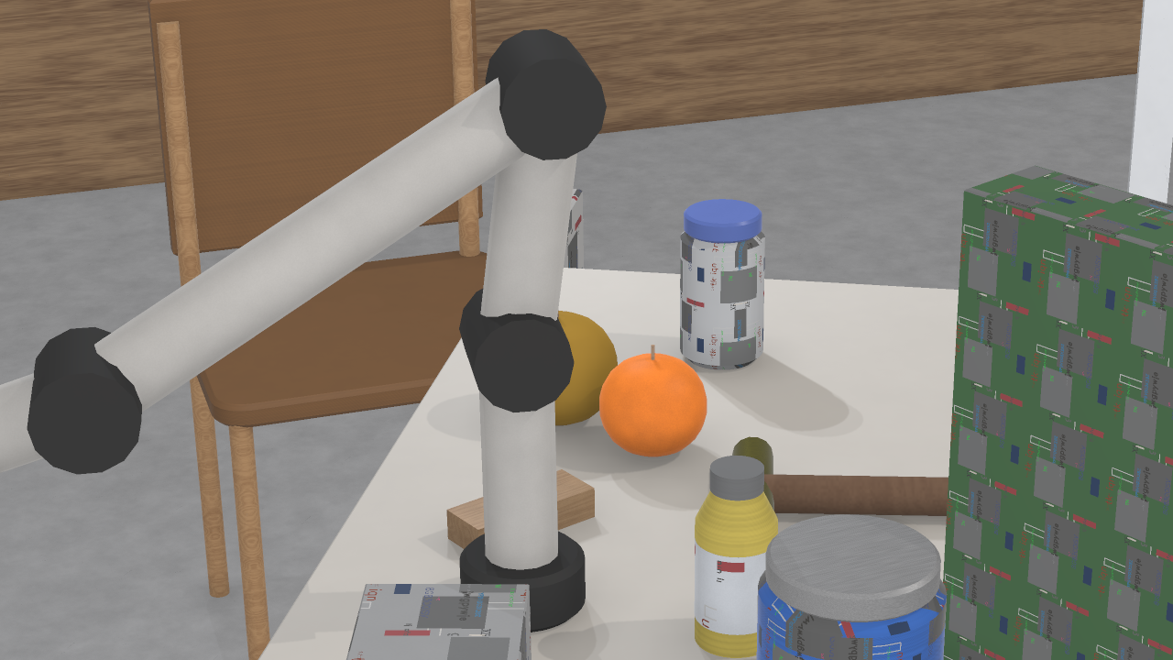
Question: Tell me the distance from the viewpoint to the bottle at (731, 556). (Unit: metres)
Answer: 1.21

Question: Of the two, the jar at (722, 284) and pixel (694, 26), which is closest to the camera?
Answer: jar at (722, 284)

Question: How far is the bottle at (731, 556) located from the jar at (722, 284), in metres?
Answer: 0.39

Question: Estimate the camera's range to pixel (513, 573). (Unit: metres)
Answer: 1.26

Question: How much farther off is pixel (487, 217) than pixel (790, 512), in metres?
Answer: 3.11

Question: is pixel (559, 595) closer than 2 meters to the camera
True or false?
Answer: True.

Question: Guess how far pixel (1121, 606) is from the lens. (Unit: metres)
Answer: 1.10

